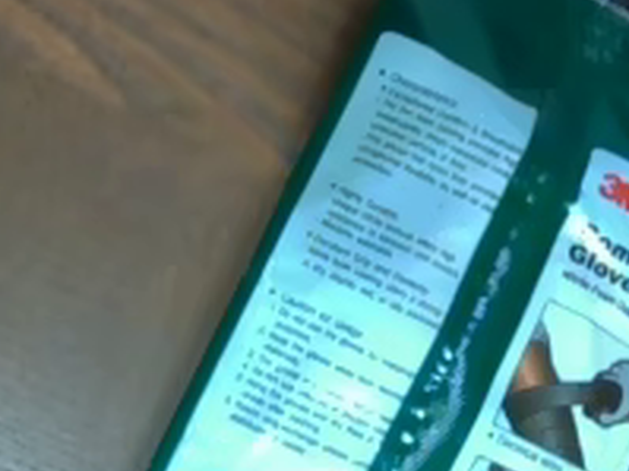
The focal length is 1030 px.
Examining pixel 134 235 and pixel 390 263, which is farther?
pixel 134 235

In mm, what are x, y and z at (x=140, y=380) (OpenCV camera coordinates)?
(-54, 45, 319)

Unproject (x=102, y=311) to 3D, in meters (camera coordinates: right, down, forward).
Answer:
(-0.065, 0.024, 0.319)

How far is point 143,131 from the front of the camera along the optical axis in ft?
1.060

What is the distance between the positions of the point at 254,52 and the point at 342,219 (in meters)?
0.074

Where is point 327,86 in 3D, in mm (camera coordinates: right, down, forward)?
(4, -47, 329)

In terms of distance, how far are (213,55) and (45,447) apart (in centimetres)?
13.2

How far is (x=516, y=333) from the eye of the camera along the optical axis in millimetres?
283

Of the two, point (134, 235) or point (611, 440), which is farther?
point (134, 235)

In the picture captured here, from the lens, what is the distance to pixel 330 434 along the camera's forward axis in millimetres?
278

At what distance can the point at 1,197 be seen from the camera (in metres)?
0.318

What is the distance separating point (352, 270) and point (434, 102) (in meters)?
0.052

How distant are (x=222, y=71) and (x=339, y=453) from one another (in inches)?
4.97

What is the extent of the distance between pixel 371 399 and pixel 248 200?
0.266 feet

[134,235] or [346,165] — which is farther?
[134,235]

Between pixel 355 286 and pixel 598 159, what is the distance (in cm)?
7.9

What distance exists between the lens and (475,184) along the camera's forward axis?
285 millimetres

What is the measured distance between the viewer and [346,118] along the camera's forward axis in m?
0.290

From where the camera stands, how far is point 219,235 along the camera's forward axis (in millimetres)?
324

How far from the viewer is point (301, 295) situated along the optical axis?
282 mm

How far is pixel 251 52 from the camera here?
32.8cm
